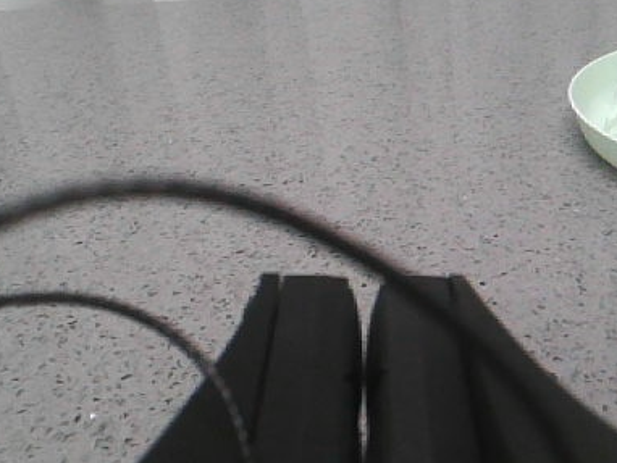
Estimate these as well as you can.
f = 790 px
### If you stretched a string from the point at (600, 252) straight to the point at (462, 133), how long would it be? I need it in millimetres. A rough figure will do.
about 123 mm

### Given the point at (417, 452) and the point at (270, 236), return the one closer to the camera.
the point at (417, 452)

### Am I right that the point at (462, 133) is closer to the camera than the point at (378, 229), or not? (Y/N)
N

### Taking depth into account, what's the distance between the point at (270, 236) and the point at (378, 229)? I need it in millimetres. A rough figure will do.
about 43 mm

### the point at (262, 157) or the point at (600, 252) nearer to camera
the point at (600, 252)

### In this picture, how far from the camera is the point at (92, 226)? I need it in millimetres. A rough figure will do.
about 342 mm

### Straight-line distance, the point at (92, 226) to the point at (417, 452)? I need it in millimetres. A rough figure will do.
about 278 mm

